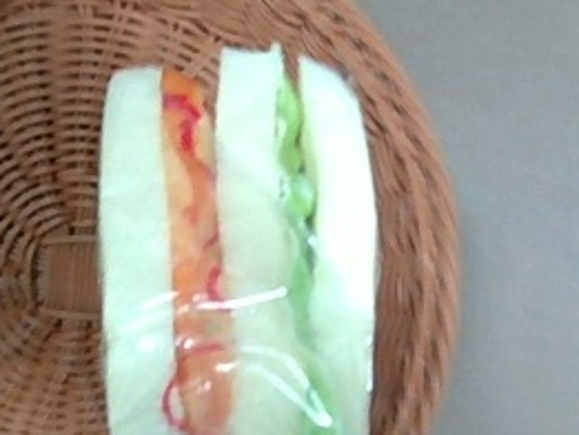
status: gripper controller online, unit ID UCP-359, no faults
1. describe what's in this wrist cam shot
A plastic-wrapped sandwich with orange and green fillings sits in a brown woven basket against a plain grey background.
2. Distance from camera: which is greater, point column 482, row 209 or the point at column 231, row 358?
point column 482, row 209
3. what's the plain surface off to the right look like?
Smooth and grey
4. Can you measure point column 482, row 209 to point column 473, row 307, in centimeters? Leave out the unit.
4.2
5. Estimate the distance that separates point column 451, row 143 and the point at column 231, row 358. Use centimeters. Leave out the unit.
24.7
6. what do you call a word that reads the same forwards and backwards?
A palindrome
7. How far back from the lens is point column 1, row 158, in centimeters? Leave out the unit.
35.0
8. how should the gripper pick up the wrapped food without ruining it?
Grip it gently across the outer sides with low force so the soft bread doesn't get crushed.
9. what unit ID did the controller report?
The controller reported unit ID UCP-359.
